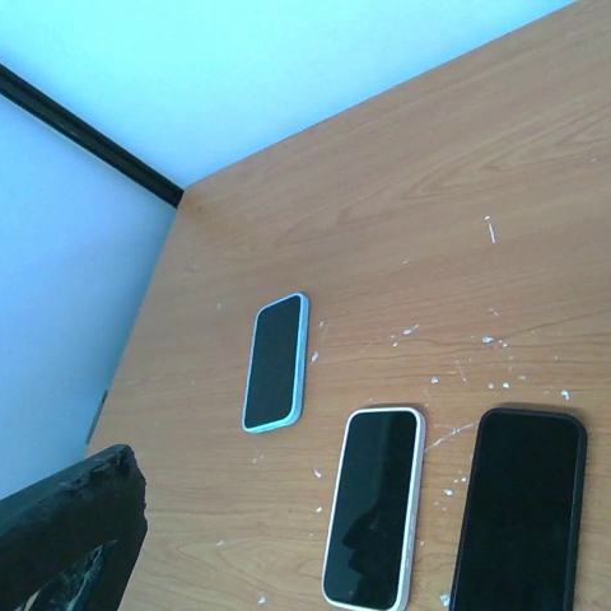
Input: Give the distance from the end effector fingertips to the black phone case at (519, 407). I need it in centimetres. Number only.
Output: 29.5
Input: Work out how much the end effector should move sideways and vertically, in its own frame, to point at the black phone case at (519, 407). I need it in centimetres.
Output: 10.0 right, 16.6 down
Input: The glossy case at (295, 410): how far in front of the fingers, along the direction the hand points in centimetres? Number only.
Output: 31.4
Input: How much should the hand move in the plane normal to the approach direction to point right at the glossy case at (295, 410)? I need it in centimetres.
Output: 8.7 left, 24.8 down
